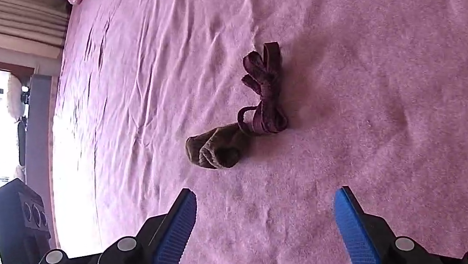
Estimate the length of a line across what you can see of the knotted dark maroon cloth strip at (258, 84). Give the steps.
Actual size ≈ 9.3 cm
Edges: (255, 51), (264, 134)
Apparent size = √((264 − 255)² + (134 − 51)²) = 83 px
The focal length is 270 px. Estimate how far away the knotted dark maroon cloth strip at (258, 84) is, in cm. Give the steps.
Depth = focal length × actual size ÷ apparent size = 270 × 9.3 ÷ 83 = 30.3 cm
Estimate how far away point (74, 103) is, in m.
0.92
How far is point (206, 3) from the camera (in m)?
0.39
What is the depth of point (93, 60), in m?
0.78
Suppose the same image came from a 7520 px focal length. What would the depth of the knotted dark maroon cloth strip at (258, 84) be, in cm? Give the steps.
Depth = focal length × actual size ÷ apparent size = 7520 × 9.3 ÷ 83 = 842.6 cm
